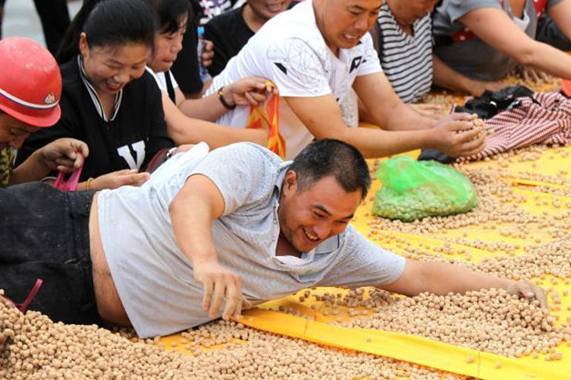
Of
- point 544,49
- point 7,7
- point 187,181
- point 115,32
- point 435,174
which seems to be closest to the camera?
point 187,181

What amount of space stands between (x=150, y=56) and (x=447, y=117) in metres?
1.61

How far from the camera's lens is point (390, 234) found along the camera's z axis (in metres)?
8.34

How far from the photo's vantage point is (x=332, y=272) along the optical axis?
6793 mm

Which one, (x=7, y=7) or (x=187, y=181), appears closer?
(x=187, y=181)

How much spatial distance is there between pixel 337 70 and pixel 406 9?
1411 millimetres

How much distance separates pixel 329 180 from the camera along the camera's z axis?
621 cm

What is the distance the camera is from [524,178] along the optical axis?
30.7ft

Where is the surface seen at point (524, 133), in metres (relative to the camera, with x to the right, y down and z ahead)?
(1.17, -0.28, 10.13)

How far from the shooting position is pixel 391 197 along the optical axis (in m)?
8.76

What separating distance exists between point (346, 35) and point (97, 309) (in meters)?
2.52

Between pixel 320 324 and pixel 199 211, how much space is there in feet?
2.83

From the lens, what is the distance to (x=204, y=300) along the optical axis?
5325 mm

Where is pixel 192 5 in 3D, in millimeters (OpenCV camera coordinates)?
(-475, -946, 10679)

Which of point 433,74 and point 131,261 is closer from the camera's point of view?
point 131,261

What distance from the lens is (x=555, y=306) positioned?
23.1ft

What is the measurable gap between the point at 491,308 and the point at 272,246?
0.82 metres

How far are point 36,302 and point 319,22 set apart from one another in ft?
9.26

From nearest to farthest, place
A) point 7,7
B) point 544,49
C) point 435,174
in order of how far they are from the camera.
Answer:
point 435,174 → point 544,49 → point 7,7

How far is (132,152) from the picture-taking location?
7862 mm

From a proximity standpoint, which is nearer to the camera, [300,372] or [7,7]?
[300,372]

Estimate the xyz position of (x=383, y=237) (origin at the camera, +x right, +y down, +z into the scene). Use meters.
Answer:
(0.39, 0.19, 8.32)

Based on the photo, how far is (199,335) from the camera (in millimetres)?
6608
